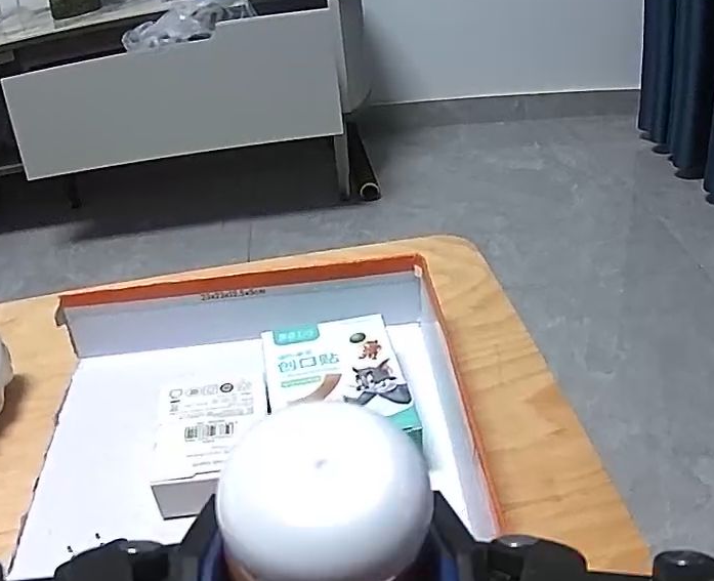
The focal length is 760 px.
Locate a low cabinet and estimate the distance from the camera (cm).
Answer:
(173, 91), 127.4 cm

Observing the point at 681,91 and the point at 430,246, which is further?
the point at 681,91

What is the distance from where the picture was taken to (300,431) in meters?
0.103

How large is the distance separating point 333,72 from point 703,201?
78.7 centimetres

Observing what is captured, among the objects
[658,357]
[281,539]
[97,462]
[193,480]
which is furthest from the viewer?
[658,357]

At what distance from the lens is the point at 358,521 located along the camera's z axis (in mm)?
95

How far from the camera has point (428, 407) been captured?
40.4cm

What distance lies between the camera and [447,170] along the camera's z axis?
1630 millimetres

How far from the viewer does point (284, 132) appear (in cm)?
134.3

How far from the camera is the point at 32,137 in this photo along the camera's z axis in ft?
4.200

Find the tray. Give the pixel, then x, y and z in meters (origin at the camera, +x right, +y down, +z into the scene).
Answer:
(118, 391), at (-0.143, 0.060, 0.440)

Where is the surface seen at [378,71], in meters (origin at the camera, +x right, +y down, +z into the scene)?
(0.053, -0.521, 1.765)

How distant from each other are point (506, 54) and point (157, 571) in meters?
1.815

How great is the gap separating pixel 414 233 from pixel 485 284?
2.972 ft

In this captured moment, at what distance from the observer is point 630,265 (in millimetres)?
1262

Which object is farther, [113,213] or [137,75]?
[113,213]

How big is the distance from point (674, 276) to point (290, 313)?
95.3cm

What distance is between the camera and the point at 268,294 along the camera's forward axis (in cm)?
46.1

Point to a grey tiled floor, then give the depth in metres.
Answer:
(675, 245), 1.304 metres

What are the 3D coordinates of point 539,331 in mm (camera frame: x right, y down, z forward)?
(273, 60, 1121)
